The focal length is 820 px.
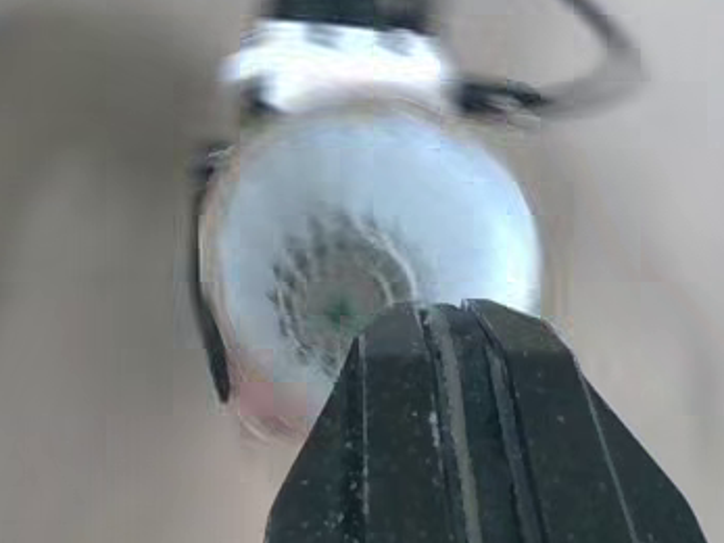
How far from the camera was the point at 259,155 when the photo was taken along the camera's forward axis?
17.7 cm

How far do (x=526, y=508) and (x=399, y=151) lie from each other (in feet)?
0.407

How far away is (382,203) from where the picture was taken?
0.176 metres

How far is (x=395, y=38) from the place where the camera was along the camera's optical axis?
23.5 cm

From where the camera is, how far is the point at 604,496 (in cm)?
6.2

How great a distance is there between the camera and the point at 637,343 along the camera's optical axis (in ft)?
1.051

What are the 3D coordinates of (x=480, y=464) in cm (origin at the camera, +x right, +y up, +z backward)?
(0.9, -1.5, -6.5)

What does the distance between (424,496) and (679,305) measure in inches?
11.77

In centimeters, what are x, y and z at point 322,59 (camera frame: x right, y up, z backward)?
(-1.1, 5.9, -22.6)

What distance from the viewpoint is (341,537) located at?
0.061 meters

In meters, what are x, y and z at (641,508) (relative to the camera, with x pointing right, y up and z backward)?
(0.022, -0.018, -0.063)

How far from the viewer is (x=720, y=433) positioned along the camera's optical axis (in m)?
0.308

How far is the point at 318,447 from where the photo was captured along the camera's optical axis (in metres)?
0.069

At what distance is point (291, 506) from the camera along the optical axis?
0.211 ft
